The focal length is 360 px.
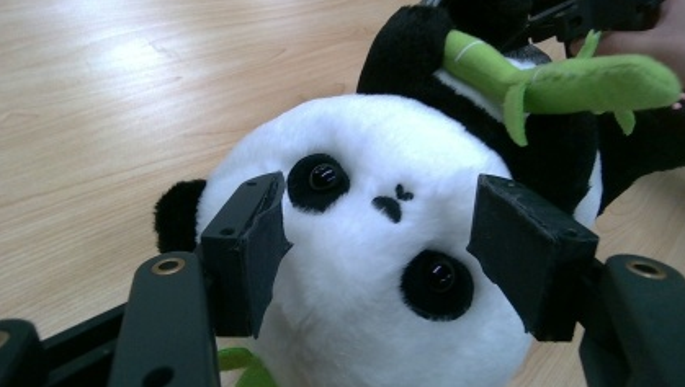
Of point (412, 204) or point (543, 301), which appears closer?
point (543, 301)

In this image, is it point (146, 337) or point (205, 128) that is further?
point (205, 128)

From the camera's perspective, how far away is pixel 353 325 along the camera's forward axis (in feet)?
0.408

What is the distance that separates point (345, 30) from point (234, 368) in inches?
12.88

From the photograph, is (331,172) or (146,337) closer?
(146,337)

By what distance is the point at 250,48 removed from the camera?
0.312 metres

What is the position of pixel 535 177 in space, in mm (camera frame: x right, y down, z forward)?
(79, -7, 145)

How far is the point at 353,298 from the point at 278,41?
0.276 m

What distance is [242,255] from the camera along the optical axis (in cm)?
7.0

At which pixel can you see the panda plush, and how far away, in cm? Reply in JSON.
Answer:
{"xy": [381, 244], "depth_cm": 12.6}

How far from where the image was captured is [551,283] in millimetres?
70

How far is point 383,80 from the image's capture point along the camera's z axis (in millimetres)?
165

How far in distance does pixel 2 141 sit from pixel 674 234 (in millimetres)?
480

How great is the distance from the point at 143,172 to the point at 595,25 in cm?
34.0

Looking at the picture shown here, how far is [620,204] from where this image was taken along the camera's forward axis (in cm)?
29.4

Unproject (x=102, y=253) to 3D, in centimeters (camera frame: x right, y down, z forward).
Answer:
(-12.3, 3.1, 18.0)

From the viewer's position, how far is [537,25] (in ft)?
0.919

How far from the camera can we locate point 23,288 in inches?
6.44
